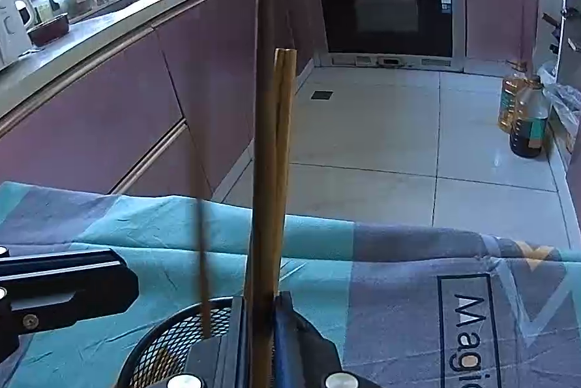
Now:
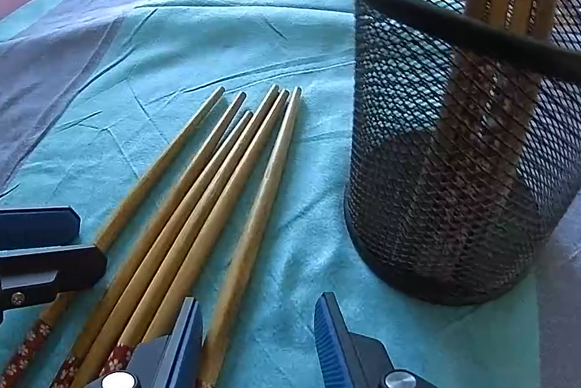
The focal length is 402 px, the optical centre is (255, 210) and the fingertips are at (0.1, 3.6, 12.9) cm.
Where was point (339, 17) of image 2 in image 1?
[222, 261]
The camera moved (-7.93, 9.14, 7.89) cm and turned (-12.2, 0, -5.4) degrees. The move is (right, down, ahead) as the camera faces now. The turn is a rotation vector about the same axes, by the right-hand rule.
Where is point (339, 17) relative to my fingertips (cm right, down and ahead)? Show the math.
Same point in image 1: (222, 261)
Lens distortion: too large to triangulate
Depth: about 22.5 cm
Right of the camera: about 5.2 cm
Down from the camera: about -12.0 cm
Offset = (right, down, depth) - fingertips = (5.2, -12.0, 22.5) - (0.1, 3.6, 12.9) = (5.1, -15.6, 9.6) cm
Between the fingers? no
